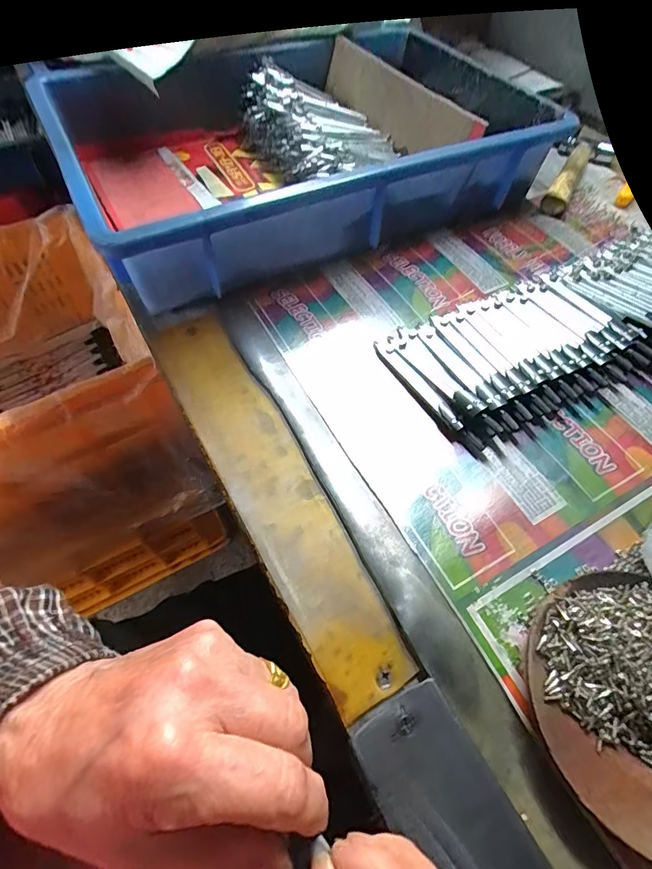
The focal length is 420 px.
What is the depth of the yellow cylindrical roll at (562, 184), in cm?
45.6
